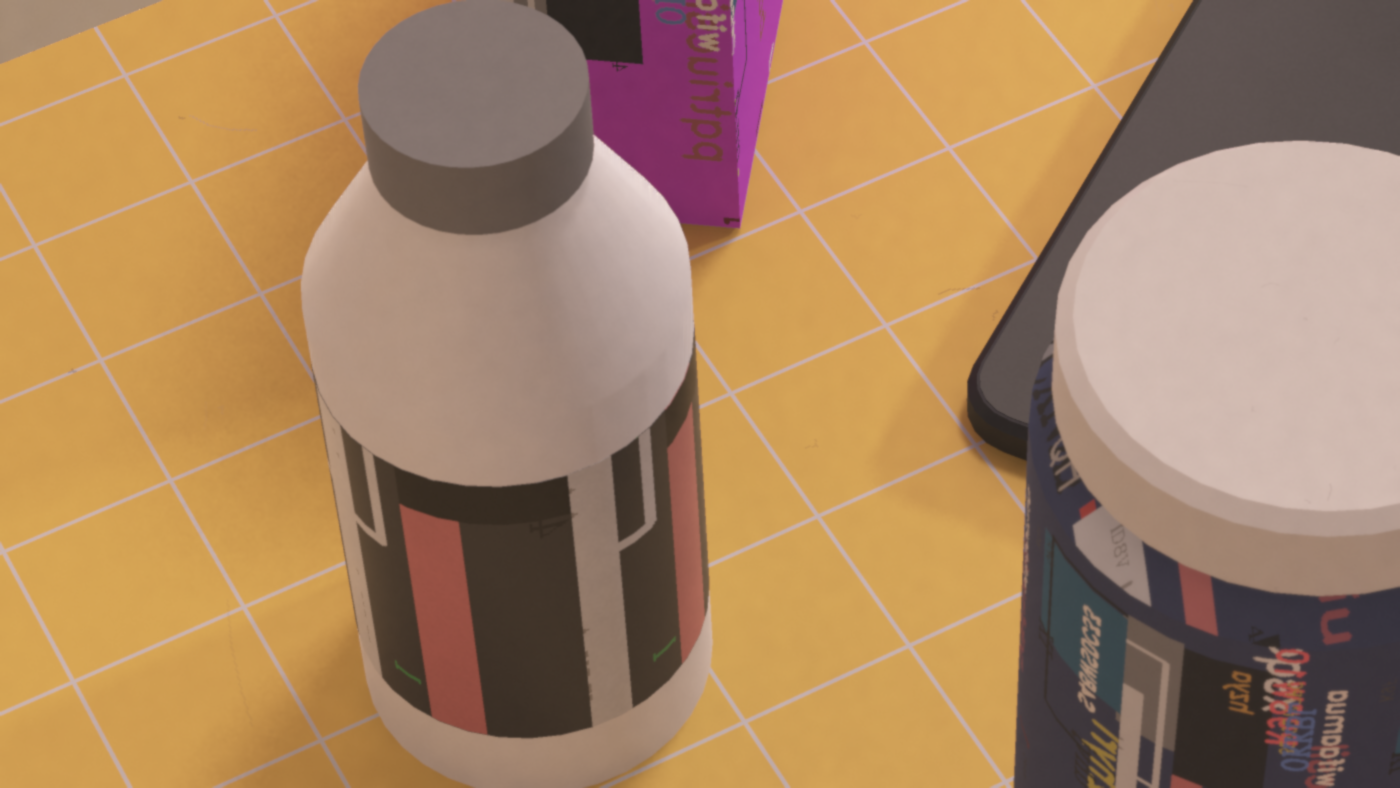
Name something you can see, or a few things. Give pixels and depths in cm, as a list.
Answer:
- bottle (510, 412): 54.1 cm

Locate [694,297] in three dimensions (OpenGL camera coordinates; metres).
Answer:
(-0.001, 0.016, -0.670)

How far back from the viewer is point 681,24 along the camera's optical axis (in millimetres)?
643

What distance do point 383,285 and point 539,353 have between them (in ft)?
0.07

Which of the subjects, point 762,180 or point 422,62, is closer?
point 422,62

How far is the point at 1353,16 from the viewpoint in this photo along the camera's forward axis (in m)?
0.69

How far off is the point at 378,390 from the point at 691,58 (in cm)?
12.4

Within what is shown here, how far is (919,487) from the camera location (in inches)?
25.34

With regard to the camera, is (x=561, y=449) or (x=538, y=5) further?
(x=538, y=5)

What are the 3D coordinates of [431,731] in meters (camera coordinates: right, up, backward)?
(-0.040, -0.050, -0.605)

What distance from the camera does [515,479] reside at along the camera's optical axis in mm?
551

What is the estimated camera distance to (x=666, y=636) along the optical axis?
59.5 cm

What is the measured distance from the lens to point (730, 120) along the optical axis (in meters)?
0.66

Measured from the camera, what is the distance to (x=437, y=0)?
716 mm

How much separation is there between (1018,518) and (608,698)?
0.08 m

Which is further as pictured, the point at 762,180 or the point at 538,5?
the point at 762,180

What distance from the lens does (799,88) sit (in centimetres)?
69.9

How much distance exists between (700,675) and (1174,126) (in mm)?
133
